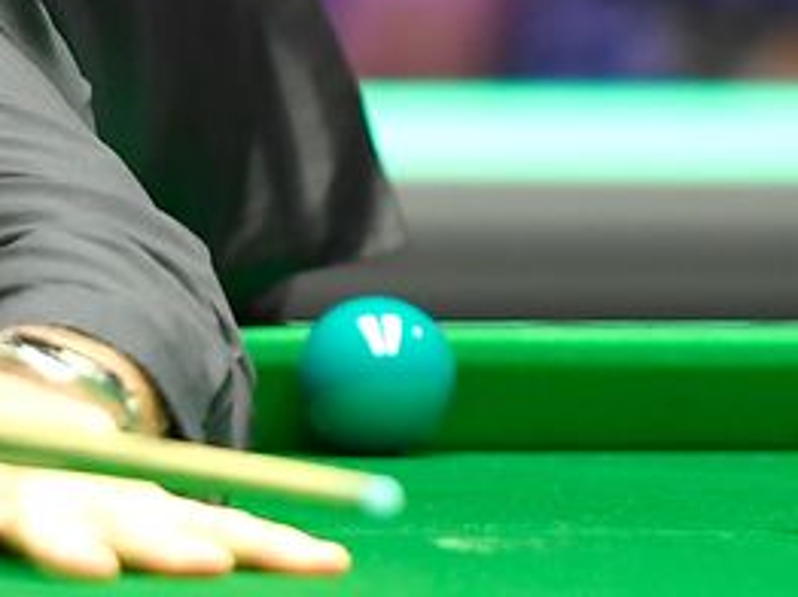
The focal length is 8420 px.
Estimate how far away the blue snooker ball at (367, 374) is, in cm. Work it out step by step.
Endpoints: (297, 374), (457, 374)
True size ≈ 10.3 cm
Size in the image = 457 - 297 = 160 px
Distance = focal length × true size / size in the image = 8420 × 10.3 / 160 = 542.0 cm
